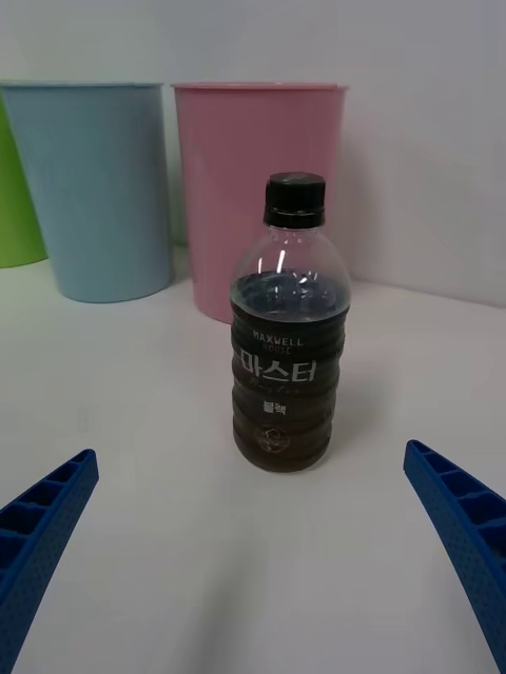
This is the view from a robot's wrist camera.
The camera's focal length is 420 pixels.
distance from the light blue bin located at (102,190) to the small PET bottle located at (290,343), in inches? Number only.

12.1

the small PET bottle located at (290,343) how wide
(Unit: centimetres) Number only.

6.2

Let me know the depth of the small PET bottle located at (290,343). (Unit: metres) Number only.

0.218

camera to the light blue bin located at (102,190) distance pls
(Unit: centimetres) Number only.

42.1

